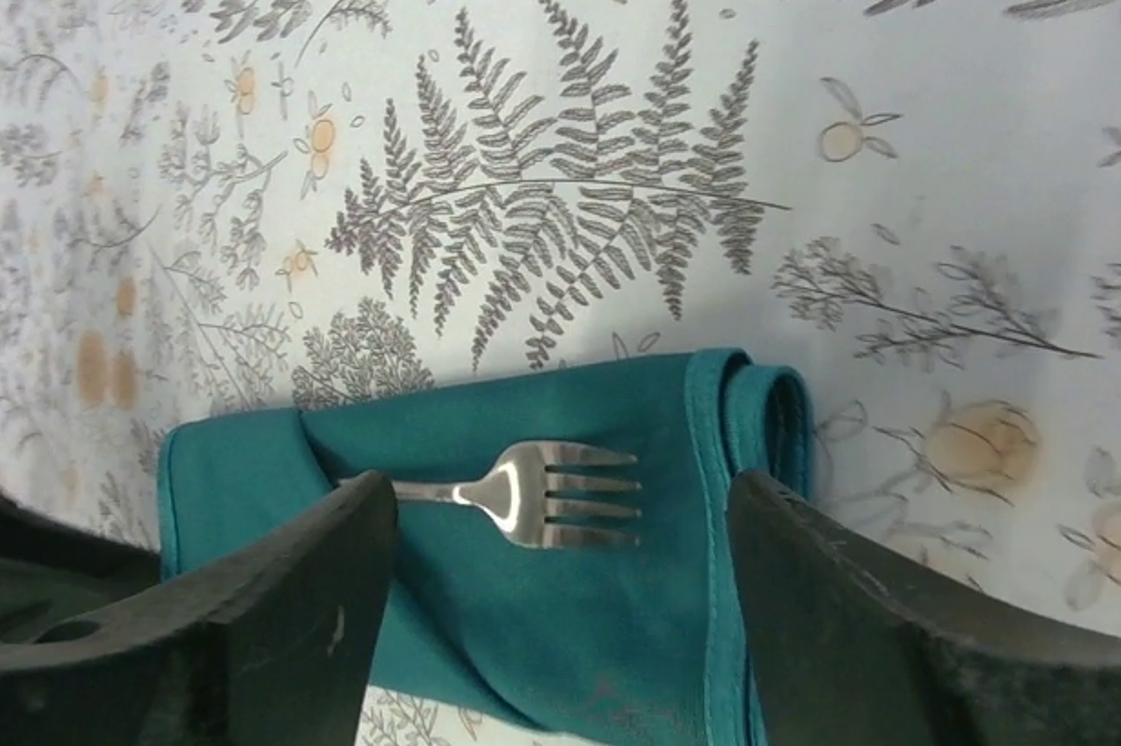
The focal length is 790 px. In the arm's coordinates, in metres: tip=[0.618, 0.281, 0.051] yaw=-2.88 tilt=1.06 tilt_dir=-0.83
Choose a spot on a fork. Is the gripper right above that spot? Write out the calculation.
Fork: at (541, 493)
Where the gripper would land: (648, 475)
Gap right in the image ≈ -0.028 m
Gap up in the image ≈ -0.006 m
Image right, in the arm's axes = (cos(yaw), sin(yaw)) = (cos(-2.88), sin(-2.88)) = (-0.966, -0.259)
Image up, in the arm's axes = (-sin(yaw), cos(yaw)) = (0.259, -0.966)
Move = gap right × image right + gap up × image up = -0.028 × (-0.966, -0.259) + (-0.006) × (0.259, -0.966) = (0.025, 0.013) m
New position = tip + move = (0.618, 0.281) + (0.025, 0.013) = (0.643, 0.294) m
Length of the move = √(0.025² + 0.013²) = 0.028 m
Lined up (within 0.02 m)? 0.028 ≥ 0.02, so no
